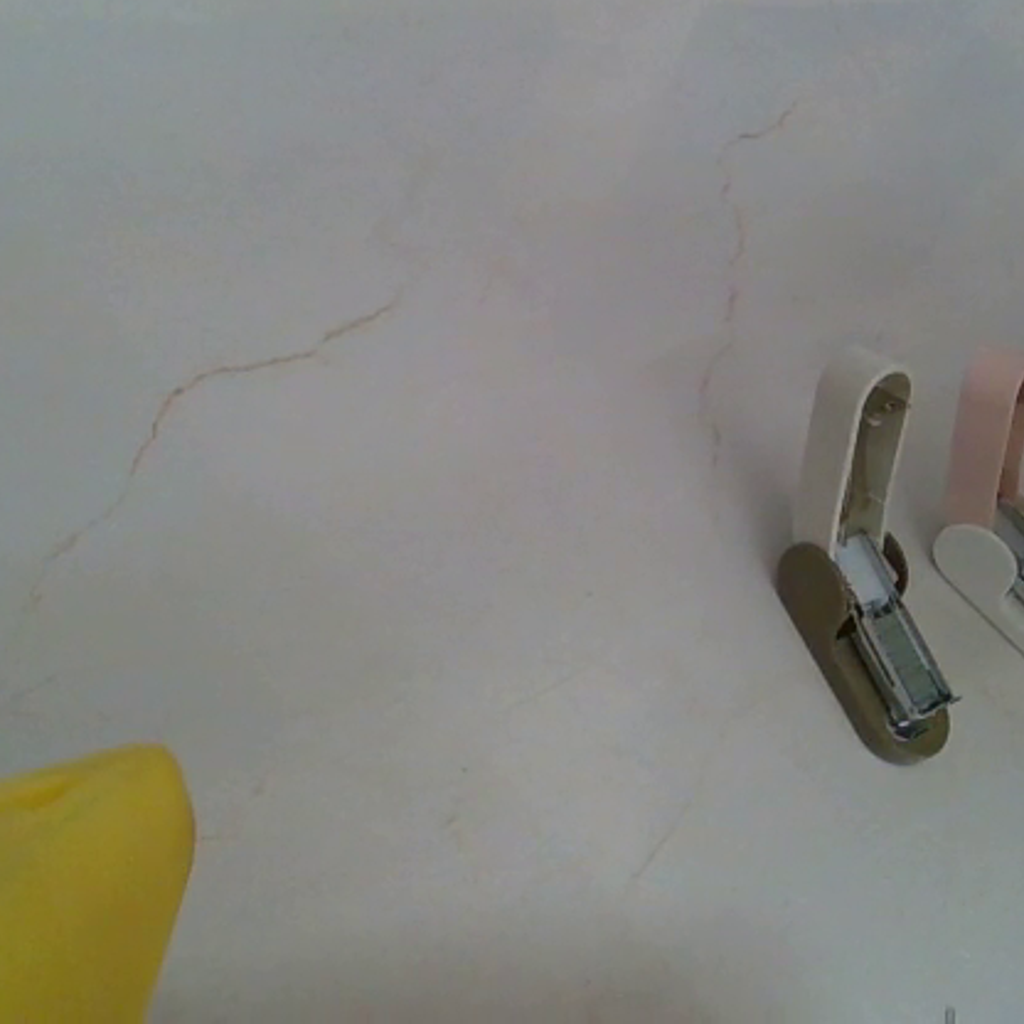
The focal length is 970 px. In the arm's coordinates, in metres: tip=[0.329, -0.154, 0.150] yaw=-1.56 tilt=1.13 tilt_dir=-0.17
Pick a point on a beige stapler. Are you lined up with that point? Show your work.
Beige stapler: at (882, 646)
Where the gripper would land if it went straight down: (383, 986)
Offset right in the picture ≈ 0.120 m
Offset up in the picture ≈ 0.084 m
Picture right, in the arm's axes = (cos(yaw), sin(yaw)) = (cos(-1.56), sin(-1.56)) = (0.011, -1.000)
Picture up, in the arm's axes = (-sin(yaw), cos(yaw)) = (1.000, 0.011)
Move = offset right * picture right + offset up * picture up = 0.120 * (0.011, -1.000) + 0.084 * (1.000, 0.011) = (0.085, -0.119) m
Target = tip + move = (0.329, -0.154) + (0.085, -0.119) = (0.414, -0.273) m
Distance to move = sqrt(0.085^2 + (-0.119)^2) = 0.146 m
Lined up (within 0.02 m)? 0.146 >= 0.02, so no
